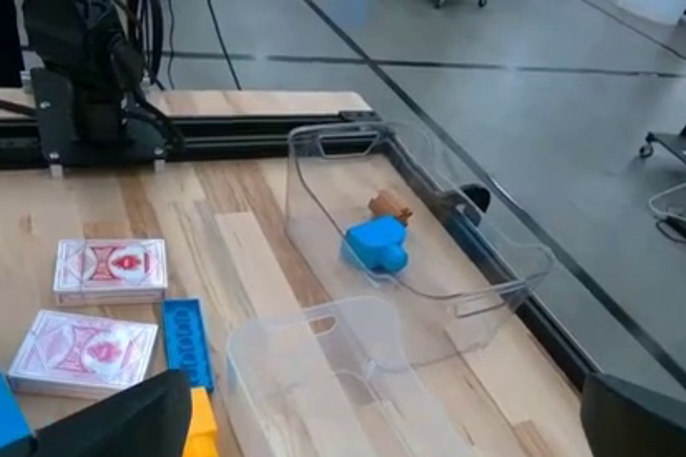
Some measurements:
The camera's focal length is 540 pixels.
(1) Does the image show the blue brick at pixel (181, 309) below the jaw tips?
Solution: no
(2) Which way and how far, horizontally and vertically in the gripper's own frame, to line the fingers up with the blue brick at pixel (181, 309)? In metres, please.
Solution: 0.146m to the left, then 0.115m down
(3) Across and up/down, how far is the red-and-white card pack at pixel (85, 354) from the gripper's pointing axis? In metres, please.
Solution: 0.203m to the left, then 0.126m down
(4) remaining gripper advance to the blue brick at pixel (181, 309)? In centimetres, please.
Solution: 33.8cm
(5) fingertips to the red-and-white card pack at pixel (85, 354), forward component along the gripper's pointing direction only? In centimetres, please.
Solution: 27.3cm
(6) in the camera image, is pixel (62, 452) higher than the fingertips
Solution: no
